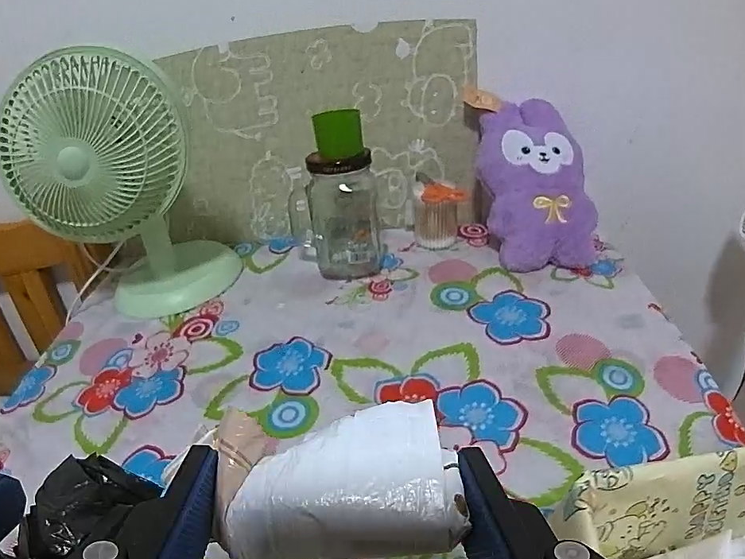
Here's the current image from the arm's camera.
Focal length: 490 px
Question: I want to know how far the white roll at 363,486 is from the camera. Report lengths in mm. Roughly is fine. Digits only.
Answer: 102

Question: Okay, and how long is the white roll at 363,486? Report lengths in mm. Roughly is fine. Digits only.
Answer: 50

